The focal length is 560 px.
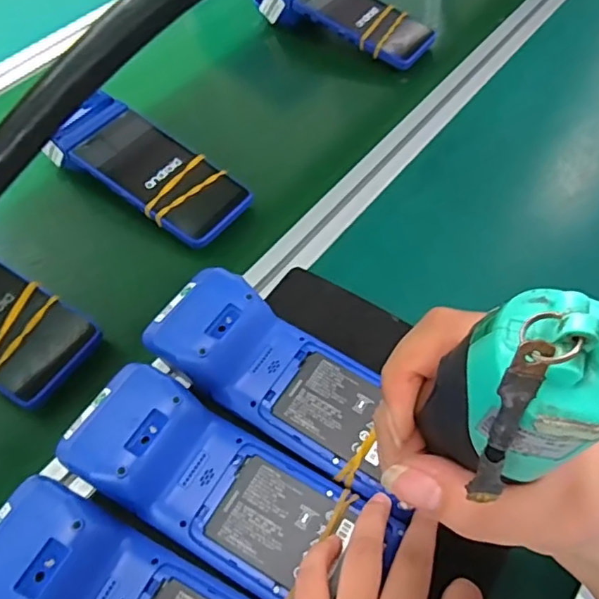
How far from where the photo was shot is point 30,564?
0.320 meters

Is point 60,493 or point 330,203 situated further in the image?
point 330,203

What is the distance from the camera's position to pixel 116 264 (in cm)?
55.4

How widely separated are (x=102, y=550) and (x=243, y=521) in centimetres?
8.3

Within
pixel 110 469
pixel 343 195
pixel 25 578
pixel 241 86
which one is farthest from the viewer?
pixel 241 86

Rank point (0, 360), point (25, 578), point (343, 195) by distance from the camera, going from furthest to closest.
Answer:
point (343, 195) → point (0, 360) → point (25, 578)

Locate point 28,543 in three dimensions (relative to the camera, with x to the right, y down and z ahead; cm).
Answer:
(-15.4, 13.9, 32.6)

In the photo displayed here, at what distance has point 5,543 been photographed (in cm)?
32.8

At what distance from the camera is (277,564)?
0.339 m

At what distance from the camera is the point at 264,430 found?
38.8 centimetres

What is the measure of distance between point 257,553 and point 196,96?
2.000ft

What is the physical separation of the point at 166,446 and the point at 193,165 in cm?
28.4

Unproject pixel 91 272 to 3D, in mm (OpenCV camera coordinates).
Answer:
(-197, -25, 542)

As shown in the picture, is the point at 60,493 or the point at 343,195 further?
the point at 343,195

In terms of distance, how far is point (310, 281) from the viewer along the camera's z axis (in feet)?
1.579

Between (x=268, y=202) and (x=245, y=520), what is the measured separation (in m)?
0.550

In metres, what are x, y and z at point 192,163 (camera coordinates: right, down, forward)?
(-0.101, -0.129, 0.538)

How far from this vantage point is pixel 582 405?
0.397 feet

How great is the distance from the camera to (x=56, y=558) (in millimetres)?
321

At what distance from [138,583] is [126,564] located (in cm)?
1.3

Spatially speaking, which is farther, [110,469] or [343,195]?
[343,195]

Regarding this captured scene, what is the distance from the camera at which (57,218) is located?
1.859 feet

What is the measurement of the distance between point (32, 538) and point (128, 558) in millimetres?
55
